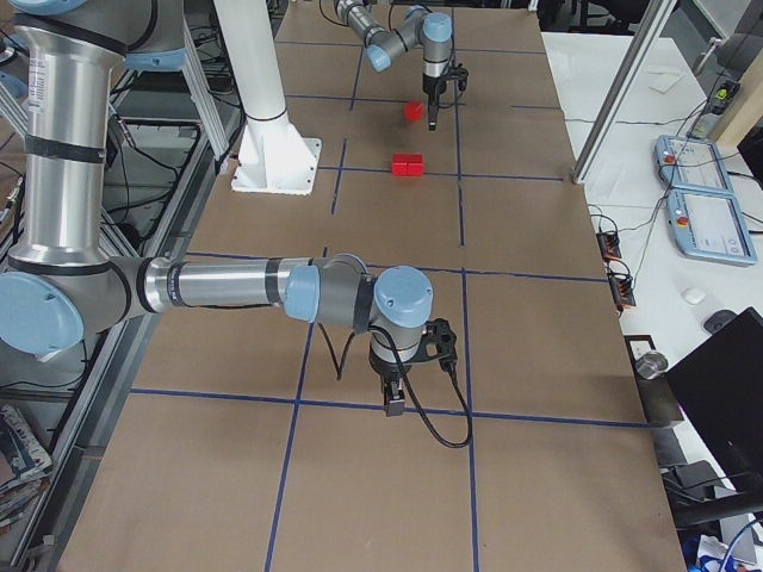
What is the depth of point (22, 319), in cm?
57.1
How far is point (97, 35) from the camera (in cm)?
52.9
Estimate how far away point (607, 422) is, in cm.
99.5
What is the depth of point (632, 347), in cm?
113.0
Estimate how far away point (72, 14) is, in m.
0.509
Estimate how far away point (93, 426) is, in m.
1.822
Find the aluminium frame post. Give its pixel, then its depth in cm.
(655, 18), 102.0 cm
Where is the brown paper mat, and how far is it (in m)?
(279, 448), 0.965 m
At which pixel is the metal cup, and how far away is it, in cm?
(650, 366), 108.5 cm
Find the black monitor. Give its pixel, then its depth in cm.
(719, 385), 85.5 cm
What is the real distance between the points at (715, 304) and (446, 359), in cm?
107.8
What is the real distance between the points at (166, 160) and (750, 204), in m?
2.783
